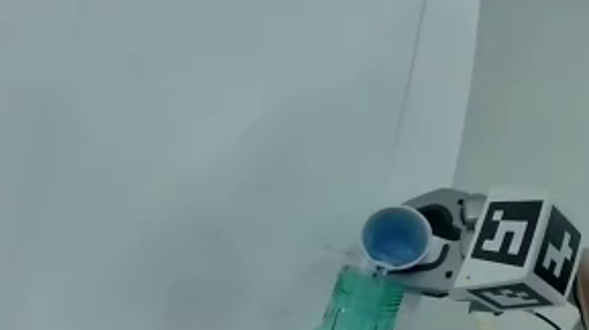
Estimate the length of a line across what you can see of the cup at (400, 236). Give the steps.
Actual span ≈ 7.5 cm
Edges: (366, 254), (428, 223)
Apparent span = √((428 - 366)² + (254 - 223)²) = 69 px
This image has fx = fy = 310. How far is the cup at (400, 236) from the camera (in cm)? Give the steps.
Distance = focal length × actual span / apparent span = 310 × 7.5 / 69 = 33.7 cm
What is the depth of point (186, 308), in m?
0.397
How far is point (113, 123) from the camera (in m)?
0.390
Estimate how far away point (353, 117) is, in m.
0.398
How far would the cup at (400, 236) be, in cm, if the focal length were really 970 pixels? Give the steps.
Distance = focal length × actual span / apparent span = 970 × 7.5 / 69 = 105.4 cm
